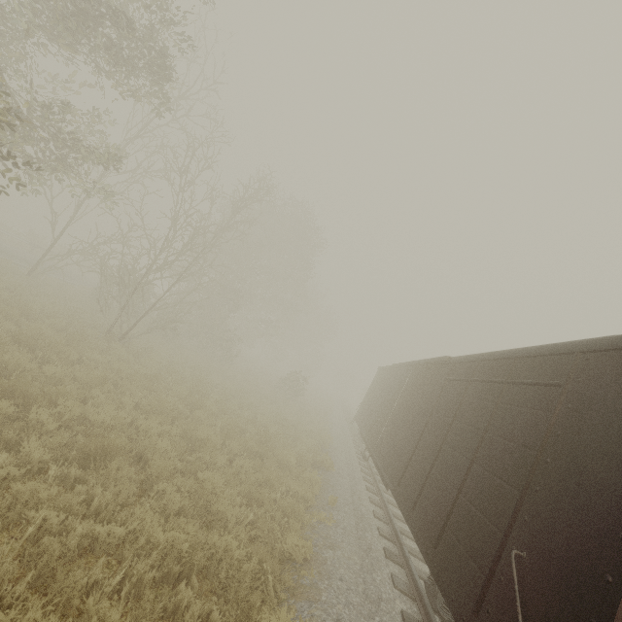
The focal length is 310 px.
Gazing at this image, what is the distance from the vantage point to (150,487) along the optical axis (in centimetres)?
592

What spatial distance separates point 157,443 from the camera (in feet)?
22.1

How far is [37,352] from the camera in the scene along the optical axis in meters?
8.60

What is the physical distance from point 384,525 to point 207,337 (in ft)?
60.7

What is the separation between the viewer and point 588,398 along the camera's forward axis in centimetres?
339

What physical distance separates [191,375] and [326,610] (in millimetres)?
11772

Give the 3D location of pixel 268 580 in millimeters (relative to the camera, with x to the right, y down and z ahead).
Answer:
(-675, 4309, 4969)

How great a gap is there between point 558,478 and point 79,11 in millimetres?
14264

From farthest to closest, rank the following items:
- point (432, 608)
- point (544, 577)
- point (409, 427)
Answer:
1. point (409, 427)
2. point (432, 608)
3. point (544, 577)

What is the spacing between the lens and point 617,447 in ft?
9.27

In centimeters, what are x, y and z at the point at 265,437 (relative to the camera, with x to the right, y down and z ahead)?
(-160, 448, 1098)

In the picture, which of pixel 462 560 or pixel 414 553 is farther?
pixel 414 553

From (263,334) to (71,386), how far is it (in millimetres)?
22499

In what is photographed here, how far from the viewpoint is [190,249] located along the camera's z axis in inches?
555

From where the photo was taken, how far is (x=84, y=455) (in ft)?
18.2

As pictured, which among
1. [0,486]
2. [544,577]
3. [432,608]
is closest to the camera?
[544,577]

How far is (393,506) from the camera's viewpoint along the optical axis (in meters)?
10.6

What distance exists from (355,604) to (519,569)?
10.6 ft

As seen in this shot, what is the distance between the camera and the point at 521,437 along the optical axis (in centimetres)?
410

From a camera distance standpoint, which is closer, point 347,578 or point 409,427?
point 347,578

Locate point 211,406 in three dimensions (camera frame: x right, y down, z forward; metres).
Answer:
(-3.58, 3.44, 11.16)

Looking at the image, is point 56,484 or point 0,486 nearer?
point 0,486
